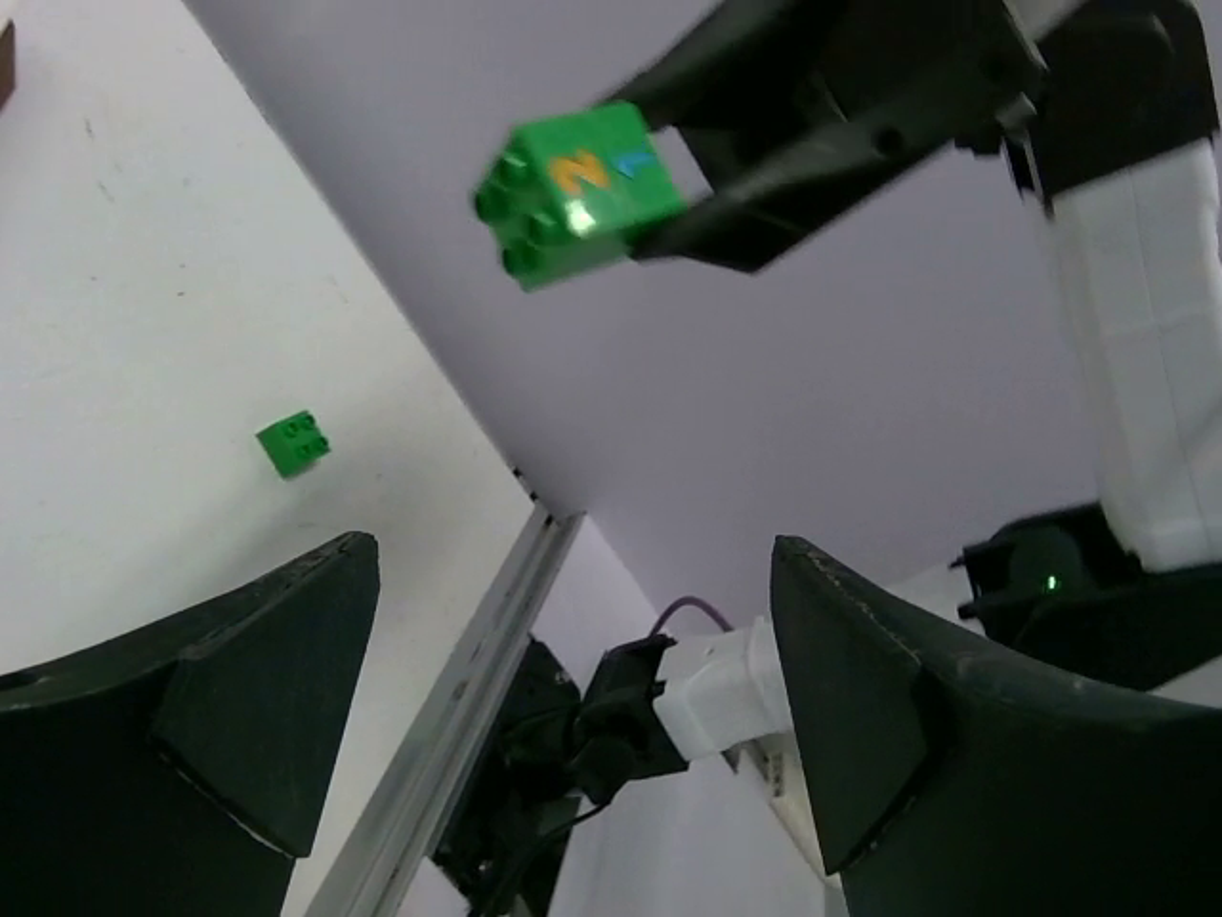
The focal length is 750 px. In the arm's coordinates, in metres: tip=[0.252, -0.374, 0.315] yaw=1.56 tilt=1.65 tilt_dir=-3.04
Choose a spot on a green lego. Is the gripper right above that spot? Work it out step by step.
Green lego: pixel (579, 182)
Where the gripper would land: left of the image
Offset right in the image ~ -0.035 m (measured parallel to the ground, though from here the point appears right of the landing spot)
Offset up in the image ~ 0.077 m
Image right, in the arm's axes = (cos(yaw), sin(yaw)) = (cos(1.56), sin(1.56)) = (0.011, 1.000)
Image up, in the arm's axes = (-sin(yaw), cos(yaw)) = (-1.000, 0.011)
Move = offset right * image right + offset up * image up = -0.035 * (0.011, 1.000) + 0.077 * (-1.000, 0.011) = (-0.077, -0.034) m
New position = tip + move = (0.252, -0.374) + (-0.077, -0.034) = (0.175, -0.408) m
Length of the move = sqrt((-0.077)**2 + (-0.034)**2) = 0.084 m
Lined up (within 0.02 m)? 0.084 >= 0.02, so no
